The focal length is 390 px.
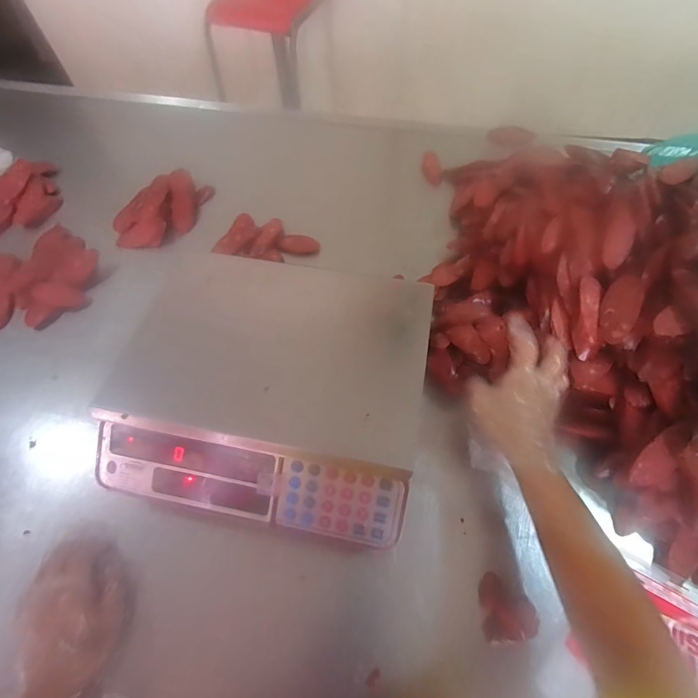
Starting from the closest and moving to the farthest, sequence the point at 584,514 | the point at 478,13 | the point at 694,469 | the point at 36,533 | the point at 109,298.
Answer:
the point at 584,514, the point at 694,469, the point at 36,533, the point at 109,298, the point at 478,13

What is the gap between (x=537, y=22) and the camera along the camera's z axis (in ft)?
5.882

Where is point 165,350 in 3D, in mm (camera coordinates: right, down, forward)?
(-229, 1, 486)

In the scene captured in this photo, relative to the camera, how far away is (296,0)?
1.655m

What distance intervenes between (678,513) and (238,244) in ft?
2.338

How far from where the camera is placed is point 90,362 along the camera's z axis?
599mm

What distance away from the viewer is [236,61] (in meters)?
1.821

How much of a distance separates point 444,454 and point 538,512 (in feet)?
0.436

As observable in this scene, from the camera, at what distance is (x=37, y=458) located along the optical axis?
520 millimetres

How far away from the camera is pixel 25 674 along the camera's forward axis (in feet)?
1.184

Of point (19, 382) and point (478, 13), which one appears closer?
point (19, 382)

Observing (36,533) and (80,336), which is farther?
(80,336)

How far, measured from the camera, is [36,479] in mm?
504

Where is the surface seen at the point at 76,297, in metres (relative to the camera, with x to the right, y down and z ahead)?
(-0.458, -0.086, 0.654)

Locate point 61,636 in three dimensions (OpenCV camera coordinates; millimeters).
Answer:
(-279, 279, 378)

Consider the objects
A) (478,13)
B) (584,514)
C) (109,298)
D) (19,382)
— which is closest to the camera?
(584,514)

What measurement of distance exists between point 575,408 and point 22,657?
0.658 metres

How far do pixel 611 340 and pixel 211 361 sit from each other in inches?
19.65

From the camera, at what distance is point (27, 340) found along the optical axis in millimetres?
617

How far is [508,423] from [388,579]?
227mm

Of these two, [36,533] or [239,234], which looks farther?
[239,234]

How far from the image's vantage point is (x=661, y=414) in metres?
0.440

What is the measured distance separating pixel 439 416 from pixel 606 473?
20.9 cm
